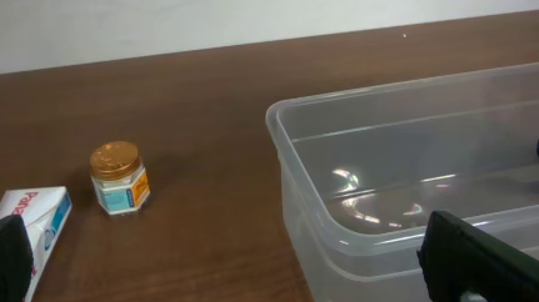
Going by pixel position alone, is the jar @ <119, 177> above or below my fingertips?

above

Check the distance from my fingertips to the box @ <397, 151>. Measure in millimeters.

264 mm

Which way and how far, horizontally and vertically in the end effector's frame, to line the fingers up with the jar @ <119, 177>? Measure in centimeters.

left: 8.7 cm, down: 12.8 cm

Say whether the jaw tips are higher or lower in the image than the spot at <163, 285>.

higher

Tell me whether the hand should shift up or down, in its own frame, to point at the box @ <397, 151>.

down

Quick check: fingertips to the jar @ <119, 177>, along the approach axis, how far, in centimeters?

18.5 cm

